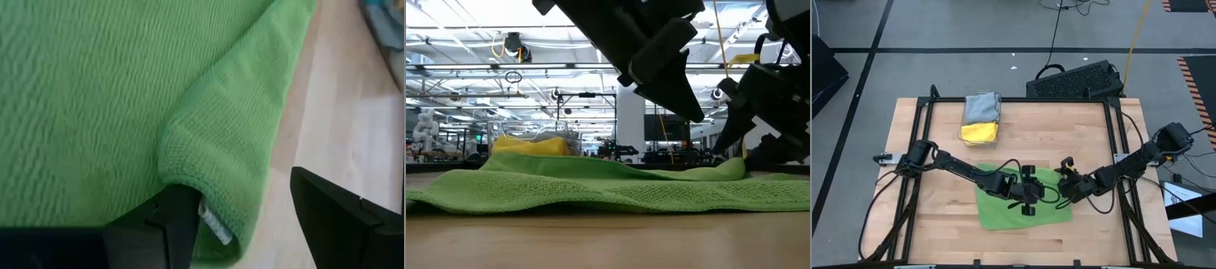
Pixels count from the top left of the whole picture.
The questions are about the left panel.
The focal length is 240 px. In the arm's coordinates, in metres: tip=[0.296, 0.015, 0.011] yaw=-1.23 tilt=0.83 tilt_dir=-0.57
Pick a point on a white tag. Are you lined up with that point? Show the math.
White tag: pixel (215, 222)
Where the gripper would land if lowered straight down: (236, 176)
Offset right in the picture: about -0.014 m
Offset up in the picture: about -0.018 m
Picture right, in the arm's axes = (cos(yaw), sin(yaw)) = (cos(-1.23), sin(-1.23)) = (0.334, -0.942)
Picture up, in the arm's axes = (-sin(yaw), cos(yaw)) = (0.942, 0.334)
Move = offset right * picture right + offset up * picture up = -0.014 * (0.334, -0.942) + (-0.018) * (0.942, 0.334) = (-0.022, 0.007) m
Target = tip + move = (0.296, 0.015) + (-0.022, 0.007) = (0.274, 0.022) m
Distance to move = sqrt((-0.022)^2 + 0.007^2) = 0.023 m
Lined up (within 0.02 m)? 0.023 >= 0.02, so no
